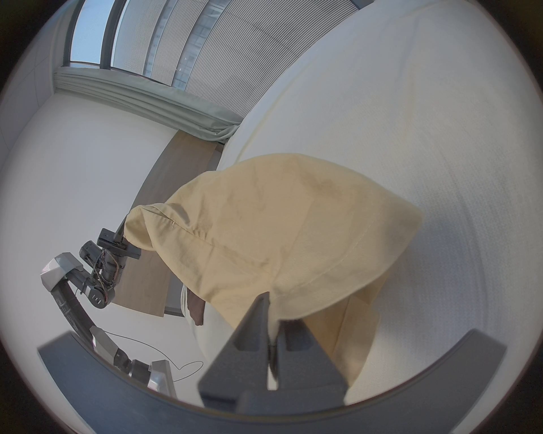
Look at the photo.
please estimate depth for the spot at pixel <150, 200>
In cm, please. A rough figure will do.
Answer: 82 centimetres
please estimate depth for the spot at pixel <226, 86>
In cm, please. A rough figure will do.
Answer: 91 centimetres
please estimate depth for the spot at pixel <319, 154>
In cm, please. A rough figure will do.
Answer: 19 centimetres
